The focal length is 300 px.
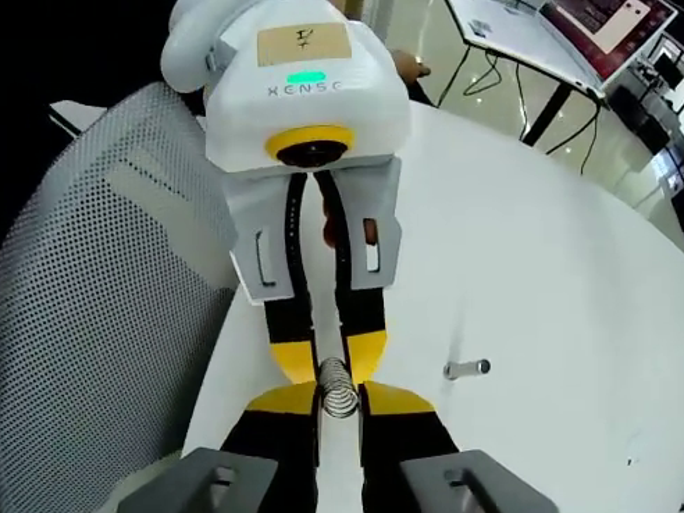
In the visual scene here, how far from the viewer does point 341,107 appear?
6.8cm

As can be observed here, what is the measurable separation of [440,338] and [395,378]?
0.183 feet

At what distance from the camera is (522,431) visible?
0.701 ft

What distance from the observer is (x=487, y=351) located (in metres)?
0.249

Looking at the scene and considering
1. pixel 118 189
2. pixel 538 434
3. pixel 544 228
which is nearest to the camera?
pixel 118 189

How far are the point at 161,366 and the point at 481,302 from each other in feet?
1.009

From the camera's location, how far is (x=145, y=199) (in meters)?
0.179

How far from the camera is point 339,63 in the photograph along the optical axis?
63 mm

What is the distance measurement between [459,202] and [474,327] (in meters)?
0.146

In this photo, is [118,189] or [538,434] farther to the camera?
[538,434]

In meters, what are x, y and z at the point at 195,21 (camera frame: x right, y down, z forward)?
(-0.043, -0.071, 0.059)

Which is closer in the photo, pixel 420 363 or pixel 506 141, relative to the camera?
pixel 420 363

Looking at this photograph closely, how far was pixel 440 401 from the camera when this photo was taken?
22.6 cm

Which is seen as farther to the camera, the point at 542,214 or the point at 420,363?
the point at 542,214

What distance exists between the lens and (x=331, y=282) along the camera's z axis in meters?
0.266

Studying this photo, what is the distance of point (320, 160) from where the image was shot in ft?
0.291

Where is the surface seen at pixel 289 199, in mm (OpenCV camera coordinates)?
(-23, -26, 129)

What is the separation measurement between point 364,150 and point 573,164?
1975 mm

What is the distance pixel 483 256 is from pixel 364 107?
10.68 inches

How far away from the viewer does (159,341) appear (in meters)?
0.209

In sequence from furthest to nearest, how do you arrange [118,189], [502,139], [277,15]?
[502,139] → [118,189] → [277,15]

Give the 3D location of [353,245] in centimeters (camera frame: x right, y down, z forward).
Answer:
(0.6, -0.5, 13.9)

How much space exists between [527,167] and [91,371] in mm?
561
